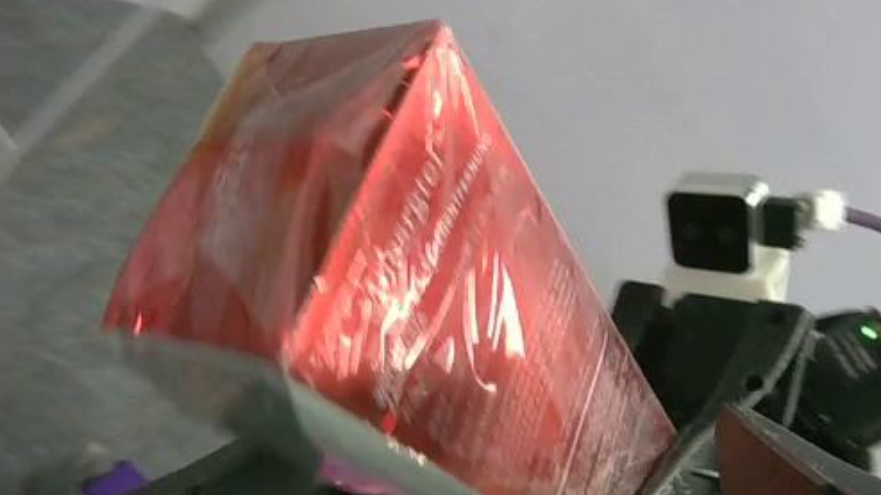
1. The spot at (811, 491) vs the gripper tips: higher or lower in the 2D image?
Lower
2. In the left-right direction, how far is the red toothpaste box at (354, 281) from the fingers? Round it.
Left: 0.02 m
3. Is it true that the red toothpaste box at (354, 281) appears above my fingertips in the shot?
Yes
